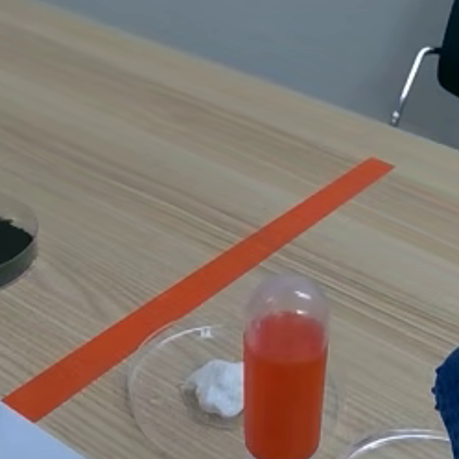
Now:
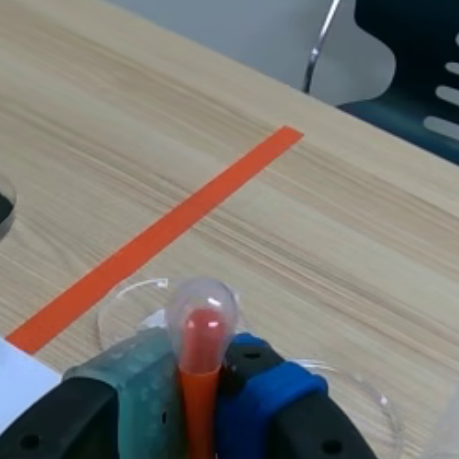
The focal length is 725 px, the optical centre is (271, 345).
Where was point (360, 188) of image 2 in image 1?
out of view
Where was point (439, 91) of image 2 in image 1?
out of view
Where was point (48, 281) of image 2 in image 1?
[69, 328]
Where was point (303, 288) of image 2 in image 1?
[406, 337]
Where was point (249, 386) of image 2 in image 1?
on the gripper
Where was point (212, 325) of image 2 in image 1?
moved
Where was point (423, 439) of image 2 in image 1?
out of view
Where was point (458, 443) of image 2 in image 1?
out of view
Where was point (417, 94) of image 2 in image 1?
out of view
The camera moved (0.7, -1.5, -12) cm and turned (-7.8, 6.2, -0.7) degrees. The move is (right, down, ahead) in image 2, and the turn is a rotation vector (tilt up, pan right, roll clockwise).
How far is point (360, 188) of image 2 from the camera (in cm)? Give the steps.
In image 1: out of view, so can't triangulate
Depth by eye: about 57.1 cm
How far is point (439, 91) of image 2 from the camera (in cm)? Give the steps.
In image 1: out of view, so can't triangulate
Depth by eye: about 121.9 cm
